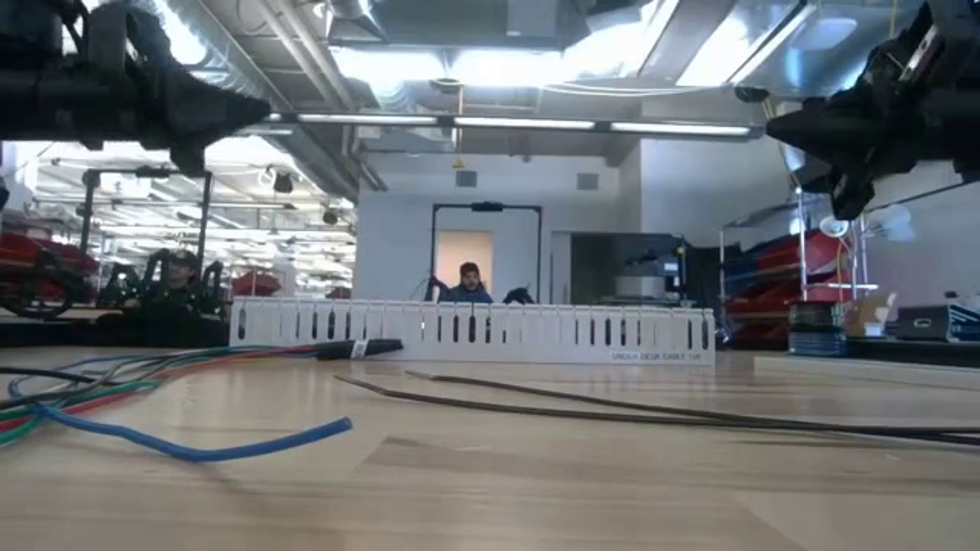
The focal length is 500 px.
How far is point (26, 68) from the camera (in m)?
0.377
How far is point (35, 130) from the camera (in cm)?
38.6
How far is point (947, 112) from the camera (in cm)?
35.9
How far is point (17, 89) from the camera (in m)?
0.370
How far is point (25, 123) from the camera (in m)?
0.379
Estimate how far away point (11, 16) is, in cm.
37.5
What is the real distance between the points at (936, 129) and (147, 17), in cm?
60.9
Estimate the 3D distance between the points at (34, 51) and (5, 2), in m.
0.034
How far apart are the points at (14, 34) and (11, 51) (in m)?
0.018
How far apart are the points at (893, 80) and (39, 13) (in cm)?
65.0
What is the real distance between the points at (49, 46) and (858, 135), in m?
0.637
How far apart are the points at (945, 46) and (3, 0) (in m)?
0.650
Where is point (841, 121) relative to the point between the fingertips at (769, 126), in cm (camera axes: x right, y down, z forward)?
3.6, 0.6, -3.3
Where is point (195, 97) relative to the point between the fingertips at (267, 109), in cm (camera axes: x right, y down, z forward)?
-4.7, -0.1, -2.7
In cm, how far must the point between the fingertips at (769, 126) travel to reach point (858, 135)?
6.2
